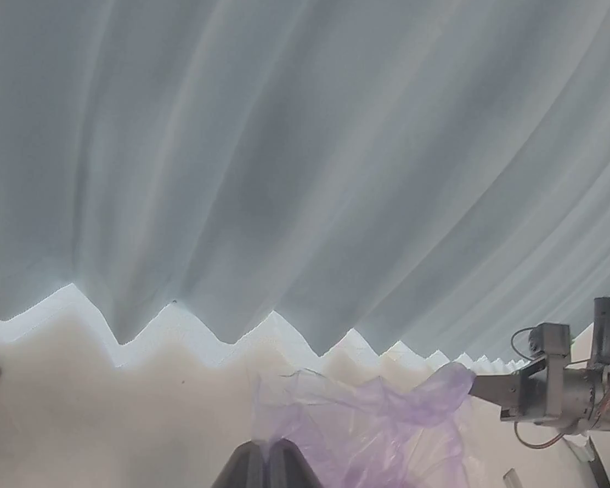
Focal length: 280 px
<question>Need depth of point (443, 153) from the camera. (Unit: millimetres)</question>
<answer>406 millimetres</answer>
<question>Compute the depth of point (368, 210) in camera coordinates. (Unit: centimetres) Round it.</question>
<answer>47 centimetres</answer>
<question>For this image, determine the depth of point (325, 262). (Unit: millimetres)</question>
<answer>515 millimetres</answer>
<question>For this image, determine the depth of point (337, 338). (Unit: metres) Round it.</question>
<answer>0.54 metres</answer>
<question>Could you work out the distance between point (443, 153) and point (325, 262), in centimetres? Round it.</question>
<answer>26 centimetres</answer>
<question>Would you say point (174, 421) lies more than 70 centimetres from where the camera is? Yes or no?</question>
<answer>no</answer>
